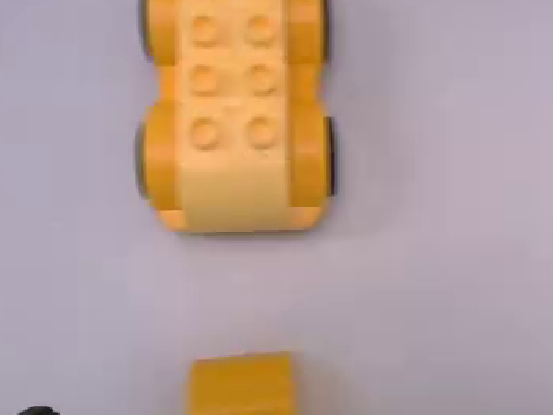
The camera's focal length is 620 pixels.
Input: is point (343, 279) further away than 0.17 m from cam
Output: Yes.
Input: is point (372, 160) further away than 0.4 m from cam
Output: No.
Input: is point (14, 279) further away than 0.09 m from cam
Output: Yes.
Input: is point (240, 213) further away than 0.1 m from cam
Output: Yes.
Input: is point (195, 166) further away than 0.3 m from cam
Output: No.
